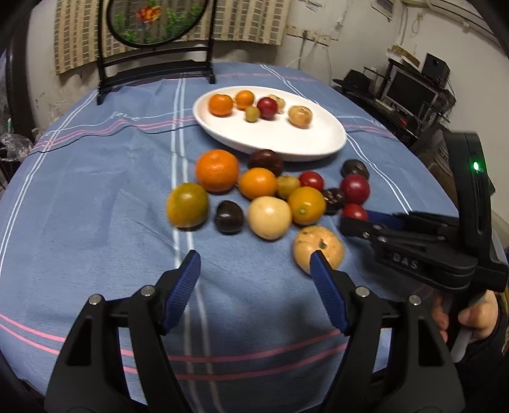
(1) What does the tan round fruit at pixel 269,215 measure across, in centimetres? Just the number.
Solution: 4.0
